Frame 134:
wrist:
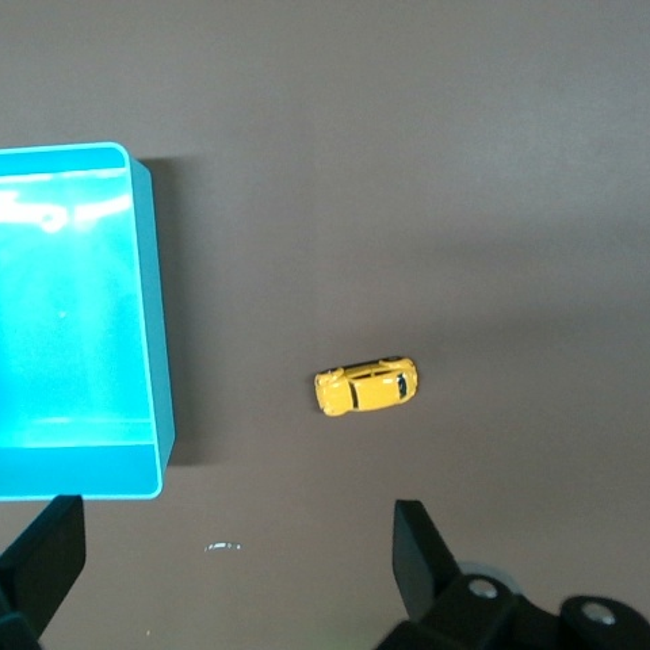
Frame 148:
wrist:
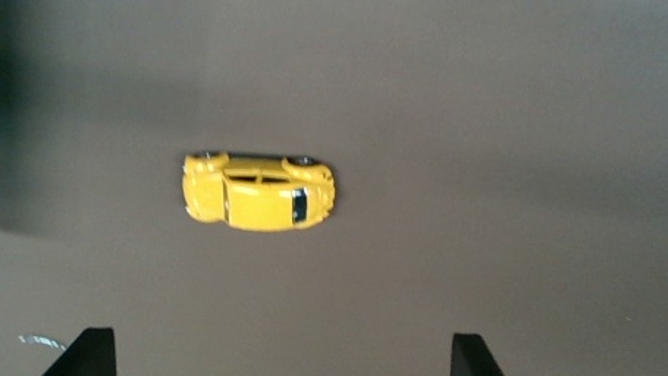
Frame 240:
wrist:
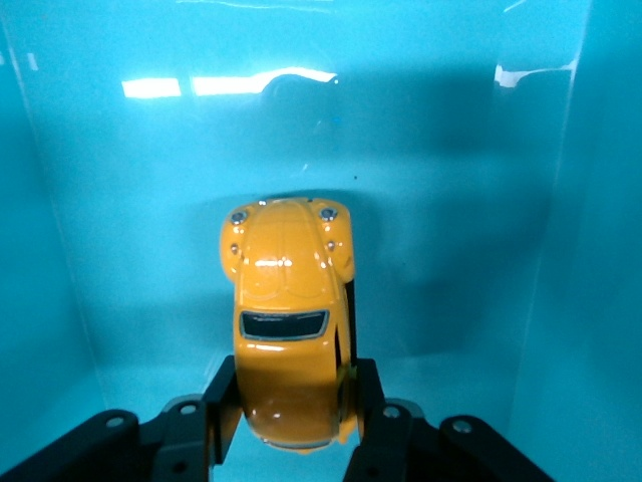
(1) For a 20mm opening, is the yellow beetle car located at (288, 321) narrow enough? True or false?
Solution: False
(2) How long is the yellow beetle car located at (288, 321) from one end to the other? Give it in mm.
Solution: 90
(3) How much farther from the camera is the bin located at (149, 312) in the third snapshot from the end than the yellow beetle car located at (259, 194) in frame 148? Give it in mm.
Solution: 107
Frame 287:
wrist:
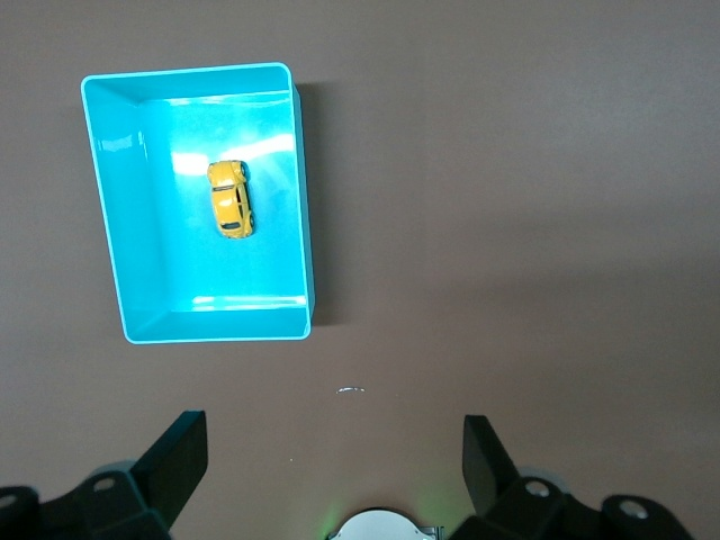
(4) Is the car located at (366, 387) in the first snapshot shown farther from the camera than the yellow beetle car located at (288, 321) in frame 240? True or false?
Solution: True
